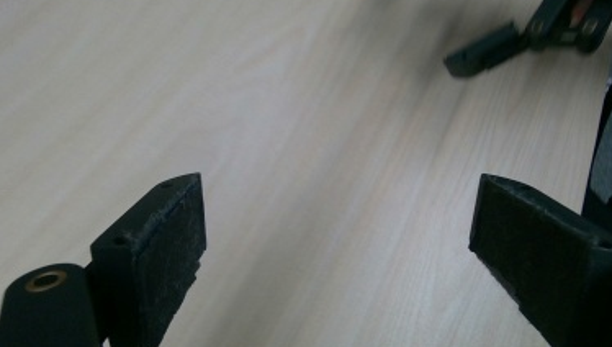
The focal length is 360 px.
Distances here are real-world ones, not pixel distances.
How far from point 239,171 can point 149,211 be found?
14.9 cm

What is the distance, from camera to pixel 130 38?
0.845 ft

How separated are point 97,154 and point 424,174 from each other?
0.689 feet

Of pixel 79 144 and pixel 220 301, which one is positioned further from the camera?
pixel 79 144

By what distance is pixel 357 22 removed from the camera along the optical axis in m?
0.286

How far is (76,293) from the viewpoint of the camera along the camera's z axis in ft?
0.194

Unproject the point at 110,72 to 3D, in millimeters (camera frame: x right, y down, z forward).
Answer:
(-135, -70, 244)

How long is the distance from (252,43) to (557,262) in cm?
24.6

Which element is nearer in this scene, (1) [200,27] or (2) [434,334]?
(2) [434,334]

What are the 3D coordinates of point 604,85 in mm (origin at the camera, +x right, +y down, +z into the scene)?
(243, -71, 285)

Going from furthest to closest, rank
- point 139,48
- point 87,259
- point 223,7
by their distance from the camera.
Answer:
point 223,7 > point 139,48 > point 87,259

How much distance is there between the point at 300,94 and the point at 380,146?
0.222ft

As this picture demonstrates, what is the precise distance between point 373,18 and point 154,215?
26.8cm

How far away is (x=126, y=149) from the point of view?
223 mm

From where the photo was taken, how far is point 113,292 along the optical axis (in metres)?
0.066

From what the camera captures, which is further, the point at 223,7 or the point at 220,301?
the point at 223,7

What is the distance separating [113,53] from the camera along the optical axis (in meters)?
0.251

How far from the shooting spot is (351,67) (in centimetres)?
26.7

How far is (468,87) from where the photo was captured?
271 millimetres

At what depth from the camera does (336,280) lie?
205 millimetres

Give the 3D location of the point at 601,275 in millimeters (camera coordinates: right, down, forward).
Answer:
(53, 18, 62)

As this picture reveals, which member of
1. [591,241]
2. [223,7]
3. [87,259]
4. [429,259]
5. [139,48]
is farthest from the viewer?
[223,7]

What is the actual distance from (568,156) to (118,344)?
297 mm
